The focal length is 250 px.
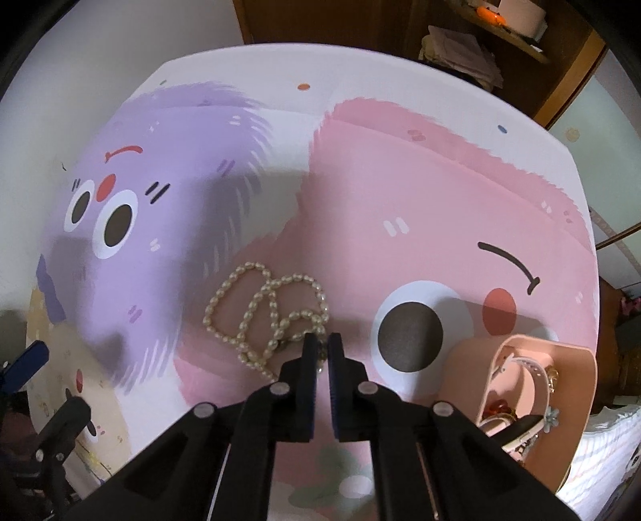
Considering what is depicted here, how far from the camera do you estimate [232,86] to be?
0.190m

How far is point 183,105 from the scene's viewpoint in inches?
7.42

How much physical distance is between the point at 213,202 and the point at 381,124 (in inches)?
5.75

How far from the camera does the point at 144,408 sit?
12.4cm

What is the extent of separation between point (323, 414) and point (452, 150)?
0.217m

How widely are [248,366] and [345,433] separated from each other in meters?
0.082

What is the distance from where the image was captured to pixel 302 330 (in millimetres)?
135

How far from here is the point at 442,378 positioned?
12.7cm

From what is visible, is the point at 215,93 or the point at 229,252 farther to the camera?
the point at 215,93

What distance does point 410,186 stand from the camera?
156 mm

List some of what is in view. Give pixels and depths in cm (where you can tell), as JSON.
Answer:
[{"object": "pearl necklace", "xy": [265, 313]}, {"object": "pink jewelry tray", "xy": [461, 361], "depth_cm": 11.3}, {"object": "printed cloth", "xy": [400, 180], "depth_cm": 15.7}, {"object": "wooden shelf", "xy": [513, 39]}]

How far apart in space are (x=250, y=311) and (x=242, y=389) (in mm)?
47

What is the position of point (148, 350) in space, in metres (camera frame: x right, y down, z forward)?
(-0.120, 0.051, 0.134)

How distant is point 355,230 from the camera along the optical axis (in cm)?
14.9

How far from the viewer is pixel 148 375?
130 millimetres

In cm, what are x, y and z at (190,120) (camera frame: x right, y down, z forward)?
(-13.0, -15.4, 18.1)

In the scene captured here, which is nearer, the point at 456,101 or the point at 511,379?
the point at 511,379

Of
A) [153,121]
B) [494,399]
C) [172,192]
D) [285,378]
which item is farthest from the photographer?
[153,121]
